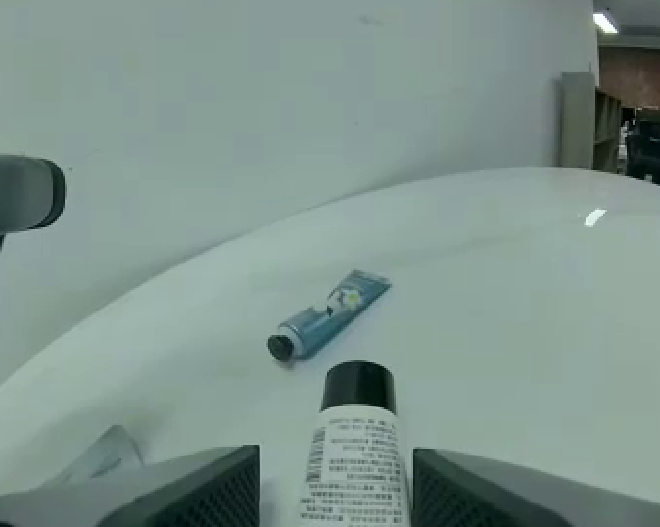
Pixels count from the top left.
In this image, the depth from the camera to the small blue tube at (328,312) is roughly 19 centimeters.
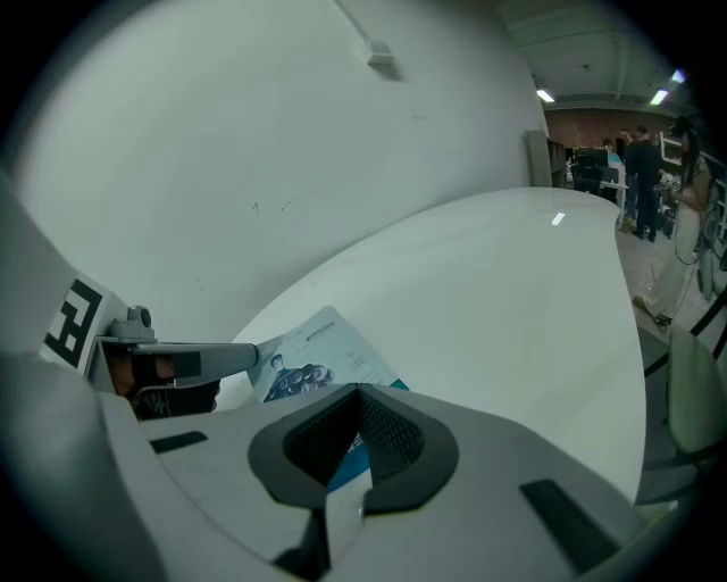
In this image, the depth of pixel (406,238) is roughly 38 centimeters.
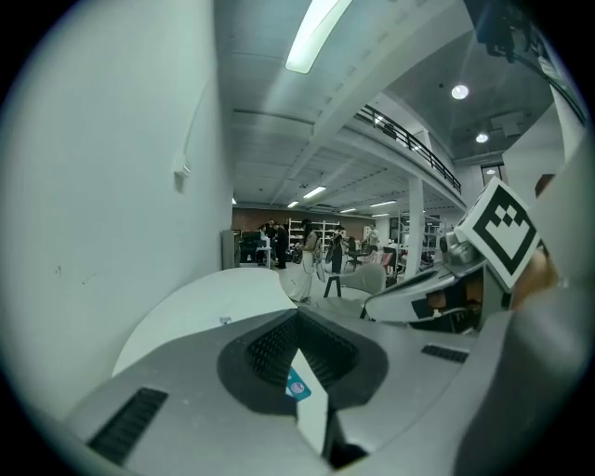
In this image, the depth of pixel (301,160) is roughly 255 centimeters.
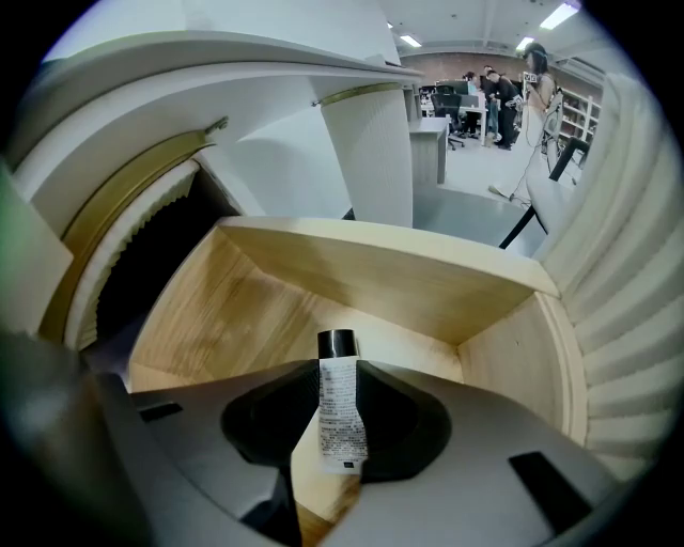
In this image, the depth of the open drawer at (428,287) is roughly 8 centimeters.
